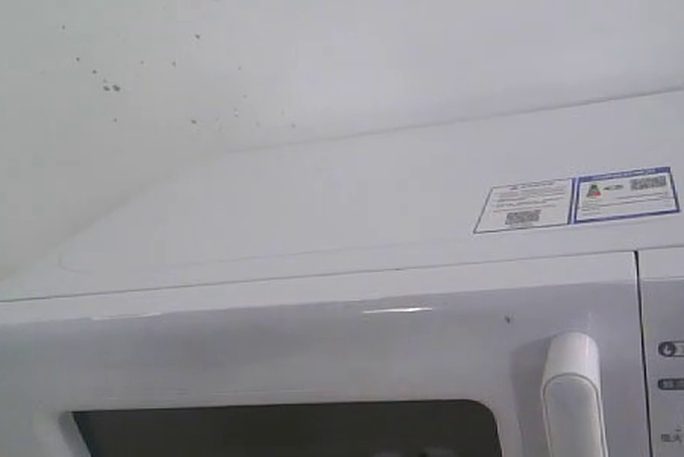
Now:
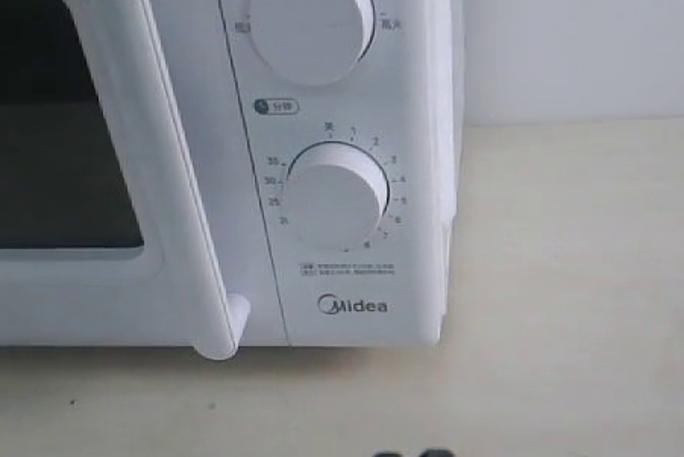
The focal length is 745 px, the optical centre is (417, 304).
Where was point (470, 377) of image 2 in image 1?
out of view
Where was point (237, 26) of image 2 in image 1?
[663, 436]
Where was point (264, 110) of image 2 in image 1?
out of view
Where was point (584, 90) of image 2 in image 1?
out of view
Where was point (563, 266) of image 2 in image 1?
out of view
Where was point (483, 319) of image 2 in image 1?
out of view
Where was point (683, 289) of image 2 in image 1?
out of view
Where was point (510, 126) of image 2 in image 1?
out of view
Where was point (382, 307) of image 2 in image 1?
out of view
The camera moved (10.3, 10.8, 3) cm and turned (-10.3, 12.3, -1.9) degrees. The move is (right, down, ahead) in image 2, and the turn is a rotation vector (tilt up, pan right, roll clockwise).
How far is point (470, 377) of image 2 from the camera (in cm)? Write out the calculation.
Match in image 1: out of view, so can't triangulate
Depth ≈ 40.1 cm
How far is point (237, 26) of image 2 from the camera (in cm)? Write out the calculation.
Match in image 1: (663, 436)
Lens distortion: small
Corrected for the turn = (663, 436) rotated by (10.3, -12.3, 1.9) degrees = (490, 302)
Parallax in y = 302 - 26 = 276 px
Pixels from centre = 302 - 304 = -2 px
Depth = (focal length × move down - pixels from centre × move ahead) / parallax = (745 × 10.8 - (-2) × 3) / 276 = (8046 - (-6)) / 276 = 8052 / 276 = 29.2 cm
